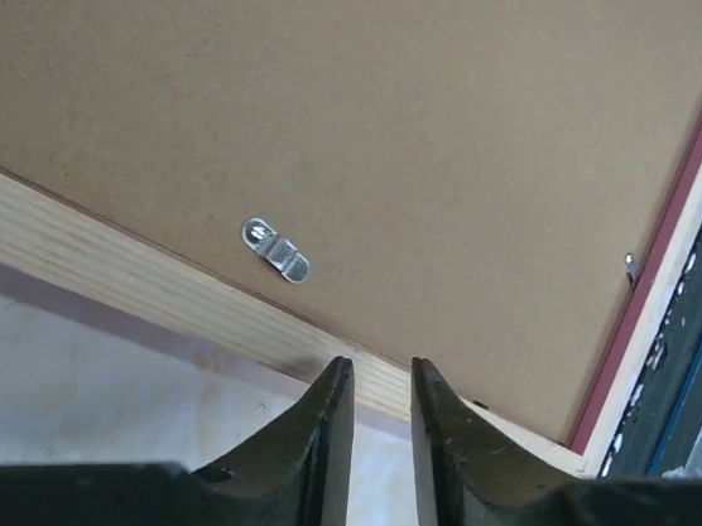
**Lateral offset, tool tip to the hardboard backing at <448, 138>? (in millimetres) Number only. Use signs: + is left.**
-23

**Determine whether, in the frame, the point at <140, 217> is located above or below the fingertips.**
above

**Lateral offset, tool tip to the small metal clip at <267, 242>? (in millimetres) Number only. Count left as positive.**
33

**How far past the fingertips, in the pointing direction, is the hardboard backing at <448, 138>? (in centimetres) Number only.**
8.3

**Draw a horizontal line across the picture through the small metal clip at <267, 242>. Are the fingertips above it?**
no

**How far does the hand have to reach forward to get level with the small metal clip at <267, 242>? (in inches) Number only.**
1.2

